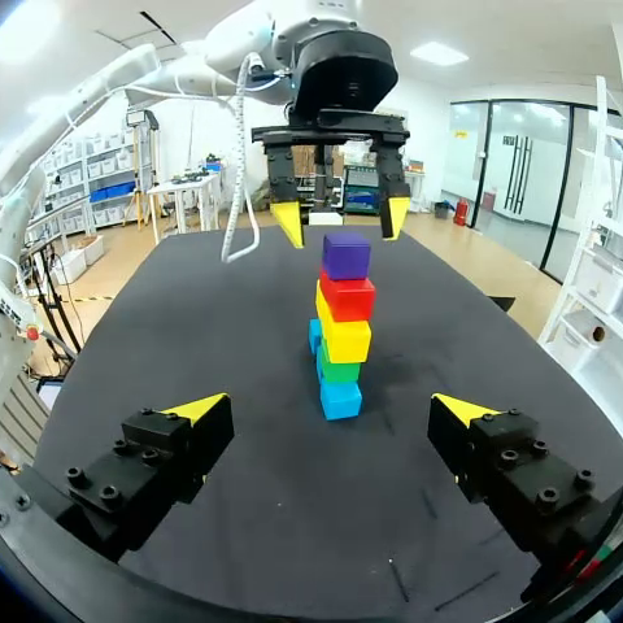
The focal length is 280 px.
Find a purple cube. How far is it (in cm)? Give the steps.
Position in the image: (345, 247)
Edge pixels: (323, 255), (370, 255)
Size in the image = 370 - 323 = 47 px
Physical size ≈ 3.5 cm
Depth = focal length × physical size / size in the image = 280 × 3.5 / 47 = 20.9 cm
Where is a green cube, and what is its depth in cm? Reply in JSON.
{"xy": [336, 373], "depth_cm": 22.8}
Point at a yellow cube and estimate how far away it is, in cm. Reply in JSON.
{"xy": [348, 338], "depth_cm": 20.9}
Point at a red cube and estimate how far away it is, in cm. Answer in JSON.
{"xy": [351, 299], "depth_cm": 20.9}
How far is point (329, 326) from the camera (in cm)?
22.2
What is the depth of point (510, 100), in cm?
264.9
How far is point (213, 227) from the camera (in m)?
2.740
